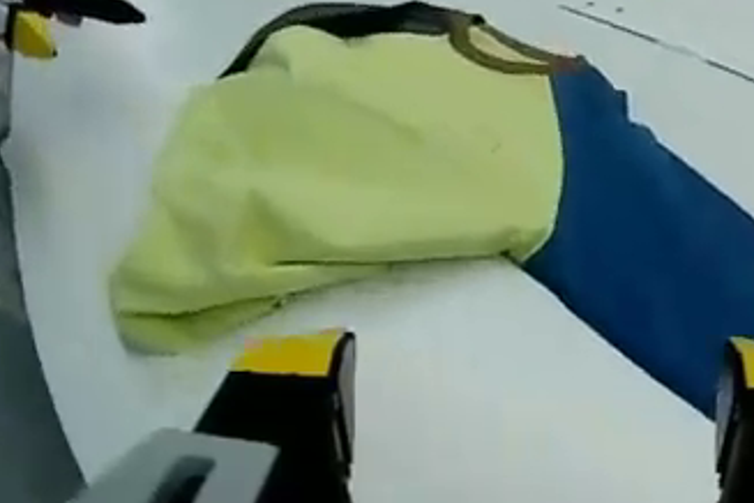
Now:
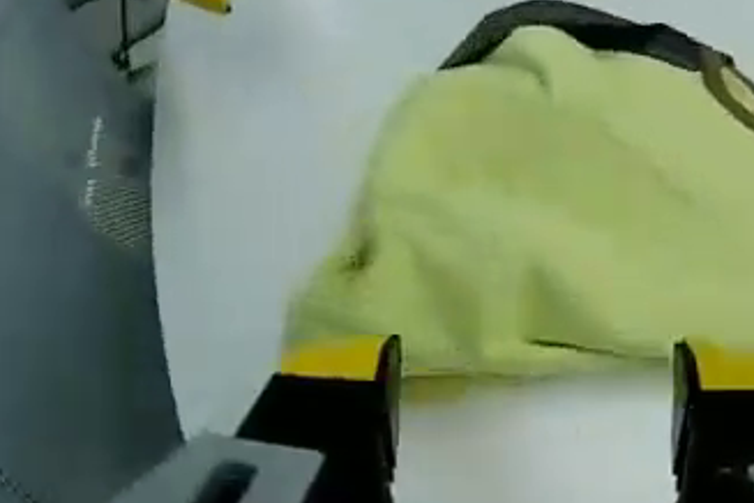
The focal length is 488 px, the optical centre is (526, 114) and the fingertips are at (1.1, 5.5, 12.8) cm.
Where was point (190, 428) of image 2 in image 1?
[69, 413]
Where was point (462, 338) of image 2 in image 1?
[217, 269]
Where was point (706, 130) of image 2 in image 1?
[446, 79]
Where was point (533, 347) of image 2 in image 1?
[274, 268]
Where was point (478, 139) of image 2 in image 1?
[238, 127]
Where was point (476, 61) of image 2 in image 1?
[243, 66]
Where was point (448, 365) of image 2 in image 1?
[210, 299]
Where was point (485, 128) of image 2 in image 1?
[245, 117]
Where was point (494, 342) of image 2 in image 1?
[240, 267]
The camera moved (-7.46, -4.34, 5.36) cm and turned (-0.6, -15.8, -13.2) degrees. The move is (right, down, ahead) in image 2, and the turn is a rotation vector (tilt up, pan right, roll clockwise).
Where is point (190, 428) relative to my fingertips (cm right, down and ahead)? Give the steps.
Match in image 1: (69, 413)
Lens distortion: too large to triangulate
Estimated depth ≈ 14.1 cm
Right of the camera ≈ -14.6 cm
Down from the camera ≈ 13.7 cm
Offset = (right, down, depth) - fingertips = (-14.6, 13.7, 14.1) - (1.1, 5.5, 12.8) = (-15.7, 8.2, 1.3) cm
Is that point where the fingertips would close? no
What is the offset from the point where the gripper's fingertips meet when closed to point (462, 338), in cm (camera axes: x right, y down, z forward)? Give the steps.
Match in image 1: (217, 269)
Lens distortion: large, but it mostly cancels out here
Without the rotation = (217, 269) rotated by (0.6, 15.8, 13.2) degrees = (359, 194)
Shift in y = 194 - 338 = -144 px
Pixels from centre = 194 - 114 = 80 px
Depth = (focal length * move down - pixels from centre * move ahead) / shift = (488 * (-4.34) - 80 * 5.36) / (-144) = (-2117.92 - 428.8) / (-144) = -2546.72 / (-144) = 17.7 cm
Right of the camera ≈ -2.5 cm
Down from the camera ≈ 8.8 cm
Offset = (right, down, depth) - fingertips = (-2.5, 8.8, 17.7) - (1.1, 5.5, 12.8) = (-3.6, 3.3, 4.9) cm
Is that point where the fingertips would close? no
